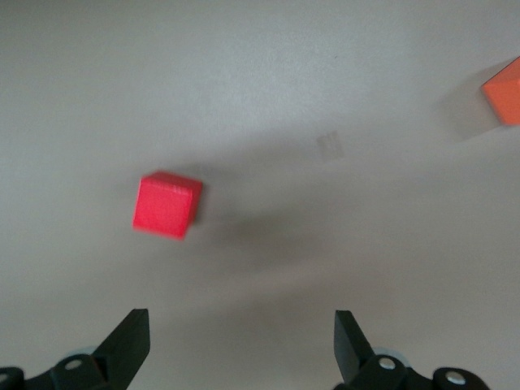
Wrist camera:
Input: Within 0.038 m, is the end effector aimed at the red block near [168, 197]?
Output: No
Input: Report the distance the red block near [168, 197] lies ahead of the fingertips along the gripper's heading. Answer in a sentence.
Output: The axial distance from the jaws to the red block near [168, 197] is 5.1 in.
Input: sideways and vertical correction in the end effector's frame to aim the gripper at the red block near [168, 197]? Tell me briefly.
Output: The gripper should go 3.0 in left and 2.1 in up.
